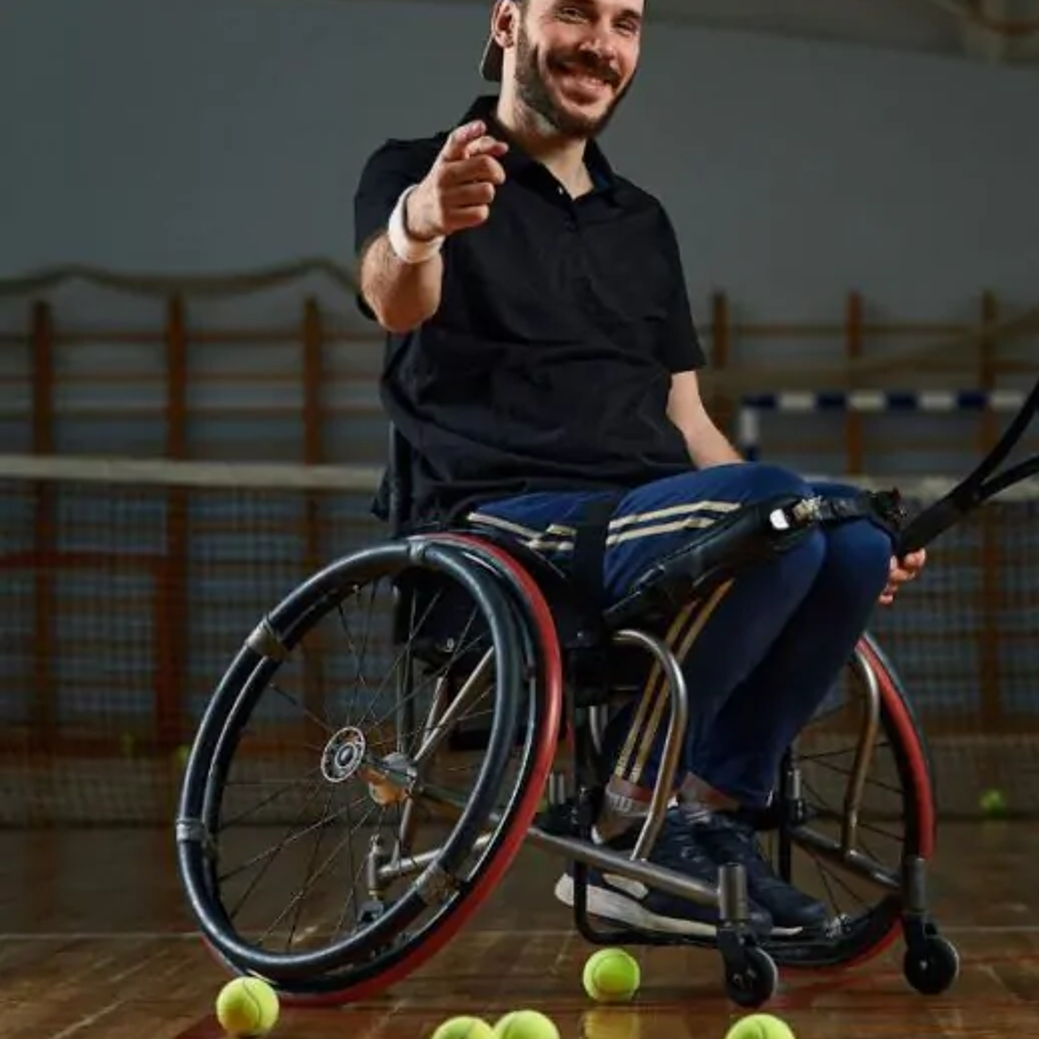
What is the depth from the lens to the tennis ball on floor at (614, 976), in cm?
326.4
